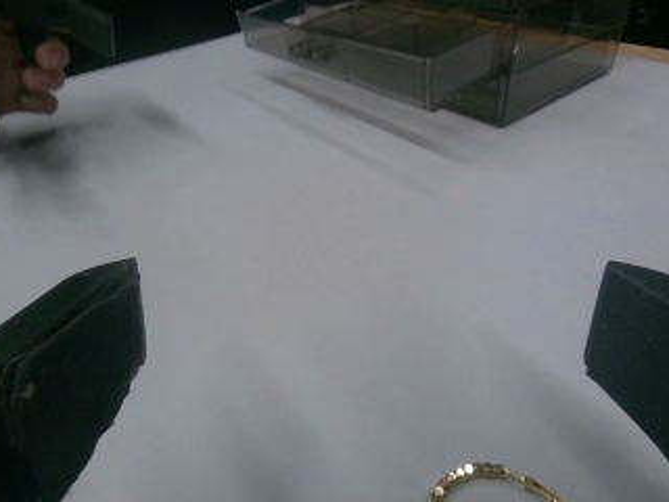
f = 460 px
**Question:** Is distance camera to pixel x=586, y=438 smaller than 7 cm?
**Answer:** Nope.

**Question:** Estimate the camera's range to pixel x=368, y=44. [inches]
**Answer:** 10.7 in.

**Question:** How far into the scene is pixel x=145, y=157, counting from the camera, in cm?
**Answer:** 32.5 cm.

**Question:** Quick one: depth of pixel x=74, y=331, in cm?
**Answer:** 6.5 cm.

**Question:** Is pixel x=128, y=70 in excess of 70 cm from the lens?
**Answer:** Nope.

